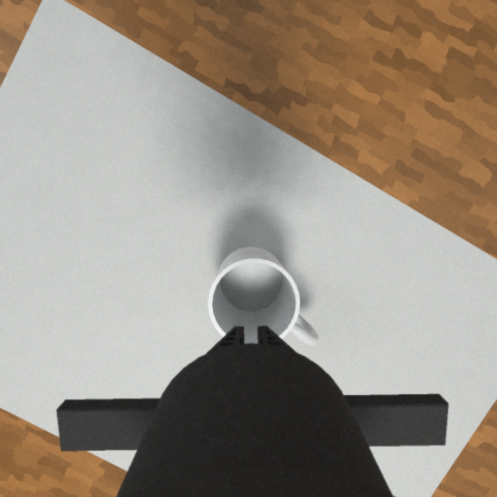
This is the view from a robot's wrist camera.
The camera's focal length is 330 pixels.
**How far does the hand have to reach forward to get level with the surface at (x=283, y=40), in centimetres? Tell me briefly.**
Around 17.8 cm to go.

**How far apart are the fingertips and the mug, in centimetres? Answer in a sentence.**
That's about 16.5 cm.

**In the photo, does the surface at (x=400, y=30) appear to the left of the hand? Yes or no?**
no

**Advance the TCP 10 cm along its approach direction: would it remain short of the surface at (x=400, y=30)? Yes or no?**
yes

